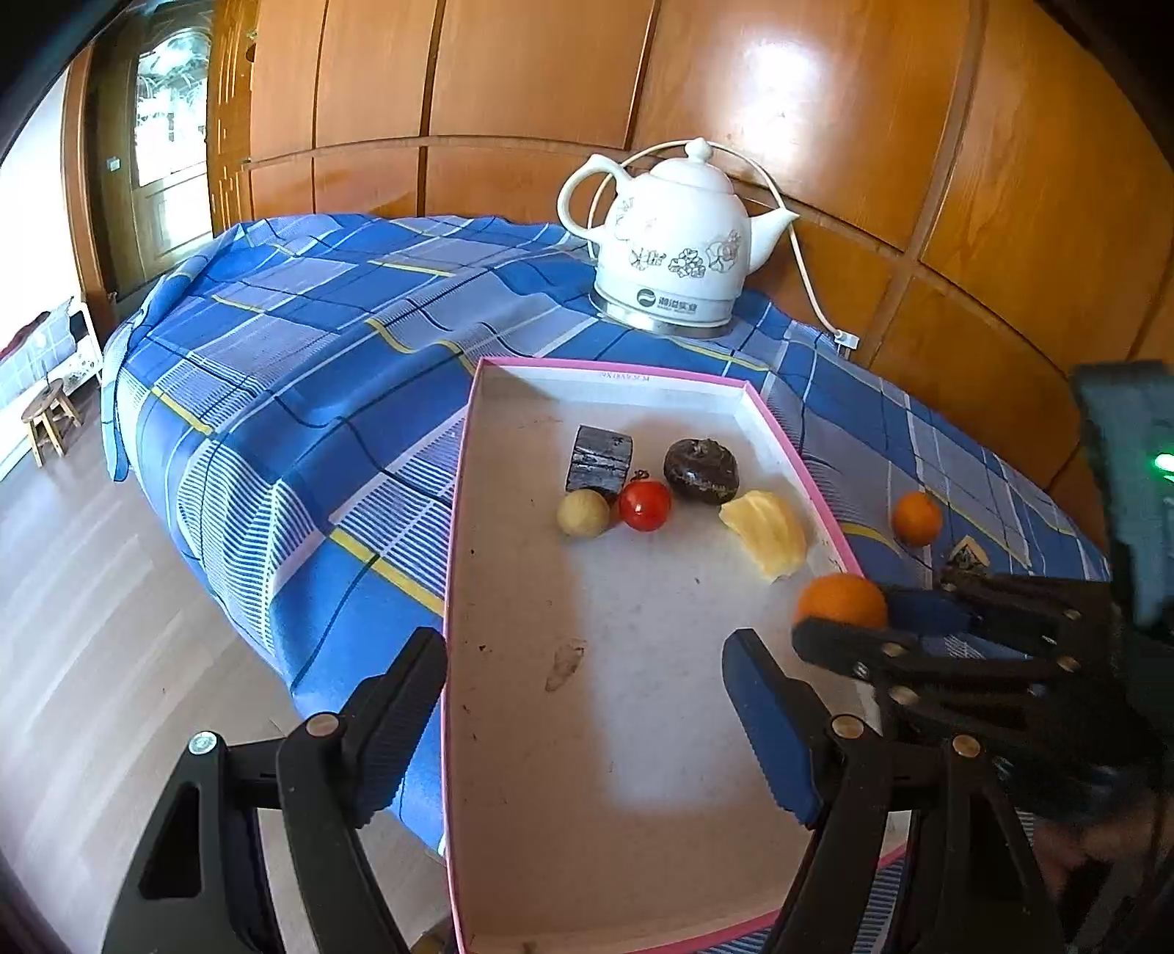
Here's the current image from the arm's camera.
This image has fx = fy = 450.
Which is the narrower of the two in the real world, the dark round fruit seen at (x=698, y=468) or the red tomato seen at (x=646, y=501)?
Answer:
The red tomato.
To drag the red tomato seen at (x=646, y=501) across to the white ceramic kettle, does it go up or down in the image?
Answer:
Up.
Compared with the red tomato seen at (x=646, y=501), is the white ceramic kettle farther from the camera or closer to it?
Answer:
Farther.
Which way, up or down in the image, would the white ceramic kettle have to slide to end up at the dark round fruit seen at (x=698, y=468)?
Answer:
Down.
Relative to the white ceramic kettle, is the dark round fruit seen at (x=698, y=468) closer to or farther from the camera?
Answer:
Closer.
